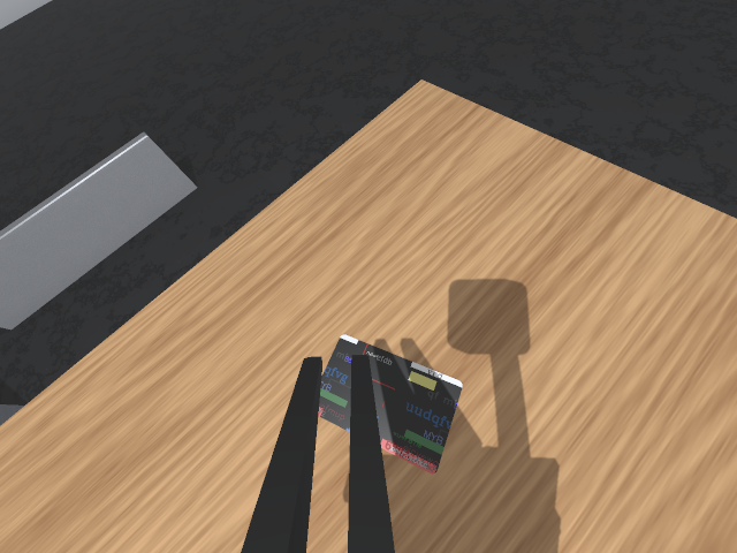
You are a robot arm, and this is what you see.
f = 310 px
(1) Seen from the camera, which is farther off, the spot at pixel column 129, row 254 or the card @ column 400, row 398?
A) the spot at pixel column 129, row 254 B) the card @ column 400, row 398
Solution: A
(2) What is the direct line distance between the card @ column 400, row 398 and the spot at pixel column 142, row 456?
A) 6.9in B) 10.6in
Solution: A
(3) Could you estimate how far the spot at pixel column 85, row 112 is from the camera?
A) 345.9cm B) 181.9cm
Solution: B
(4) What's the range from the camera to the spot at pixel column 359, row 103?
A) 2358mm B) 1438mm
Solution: B
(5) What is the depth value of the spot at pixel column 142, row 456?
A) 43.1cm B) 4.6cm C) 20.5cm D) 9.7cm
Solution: C
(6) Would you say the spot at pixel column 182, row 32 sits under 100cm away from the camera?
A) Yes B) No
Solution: B
